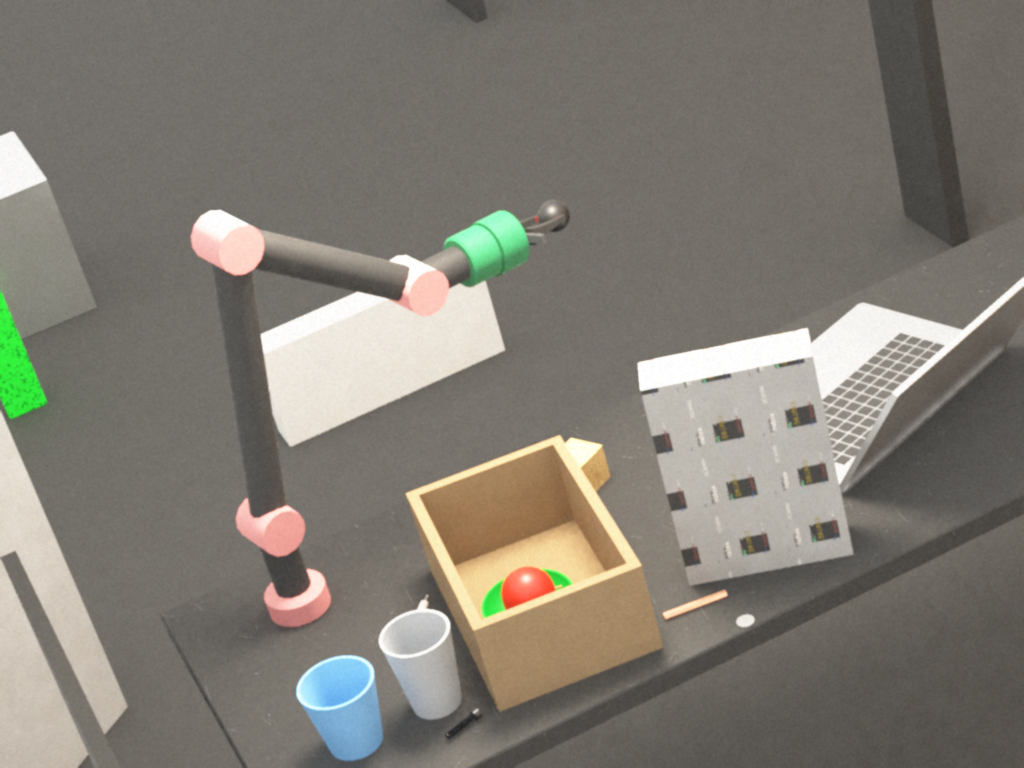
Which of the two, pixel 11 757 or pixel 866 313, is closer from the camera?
pixel 866 313

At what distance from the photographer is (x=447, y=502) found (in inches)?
112.60

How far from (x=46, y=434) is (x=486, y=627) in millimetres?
2243

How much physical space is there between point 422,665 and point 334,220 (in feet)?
8.52

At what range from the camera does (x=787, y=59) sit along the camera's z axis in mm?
5243

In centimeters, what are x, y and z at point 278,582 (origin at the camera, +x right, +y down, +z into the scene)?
(-28.2, 24.0, 286.6)

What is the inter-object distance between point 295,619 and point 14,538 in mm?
876

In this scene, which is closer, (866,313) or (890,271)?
(866,313)

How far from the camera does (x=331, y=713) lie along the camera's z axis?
2601 mm

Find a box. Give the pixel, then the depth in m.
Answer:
(746, 457), 2.670 m

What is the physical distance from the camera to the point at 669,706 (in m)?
3.56

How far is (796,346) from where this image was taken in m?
2.62

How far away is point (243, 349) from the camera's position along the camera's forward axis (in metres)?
2.72

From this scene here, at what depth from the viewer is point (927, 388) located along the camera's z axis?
2.78m

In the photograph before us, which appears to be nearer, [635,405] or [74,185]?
[635,405]

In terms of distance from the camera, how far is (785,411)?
2.64 metres

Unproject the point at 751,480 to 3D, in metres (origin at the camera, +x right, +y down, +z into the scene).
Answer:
(0.272, 0.109, 2.687)

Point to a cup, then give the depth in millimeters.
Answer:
[343,706], 2596 millimeters

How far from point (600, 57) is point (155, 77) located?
4.020 ft
